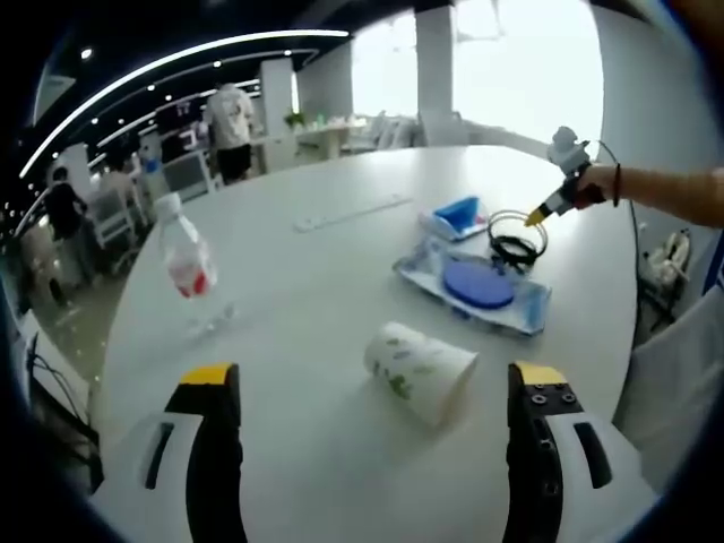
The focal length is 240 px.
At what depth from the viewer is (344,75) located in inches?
141.21

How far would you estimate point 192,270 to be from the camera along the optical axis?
204 mm

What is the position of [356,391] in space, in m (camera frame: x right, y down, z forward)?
(-0.013, 0.117, 0.200)

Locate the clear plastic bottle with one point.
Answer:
(187,264)

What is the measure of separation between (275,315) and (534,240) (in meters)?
0.488

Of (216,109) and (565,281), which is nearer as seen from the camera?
(565,281)

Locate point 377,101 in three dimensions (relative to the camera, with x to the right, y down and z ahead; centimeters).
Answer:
(9.5, -270.9, 328.4)

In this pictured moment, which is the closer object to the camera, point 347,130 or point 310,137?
point 347,130

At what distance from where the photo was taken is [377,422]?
0.575 feet

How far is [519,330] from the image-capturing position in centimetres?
22.4

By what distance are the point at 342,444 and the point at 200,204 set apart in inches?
33.56

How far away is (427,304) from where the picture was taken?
28.8 centimetres

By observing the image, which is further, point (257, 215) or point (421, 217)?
point (257, 215)

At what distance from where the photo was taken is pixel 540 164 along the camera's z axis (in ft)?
3.905

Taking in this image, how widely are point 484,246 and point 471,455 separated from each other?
1.119 ft

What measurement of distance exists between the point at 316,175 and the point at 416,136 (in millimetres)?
2087

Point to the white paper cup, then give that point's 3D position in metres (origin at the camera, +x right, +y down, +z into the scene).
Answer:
[419,369], at (0.034, 0.075, 0.159)

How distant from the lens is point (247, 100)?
186.6 centimetres

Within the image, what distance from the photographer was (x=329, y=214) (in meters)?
0.506
